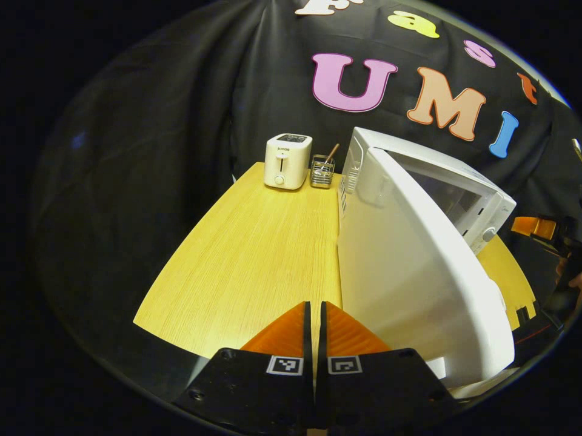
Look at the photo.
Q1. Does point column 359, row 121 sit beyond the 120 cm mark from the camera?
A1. No

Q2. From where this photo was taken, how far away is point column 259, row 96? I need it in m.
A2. 0.659 m

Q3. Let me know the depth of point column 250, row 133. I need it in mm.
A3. 758 mm

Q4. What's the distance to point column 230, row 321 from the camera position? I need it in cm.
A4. 25.3 cm

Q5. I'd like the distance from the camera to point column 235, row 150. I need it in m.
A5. 0.811 m

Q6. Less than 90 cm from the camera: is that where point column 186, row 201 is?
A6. Yes

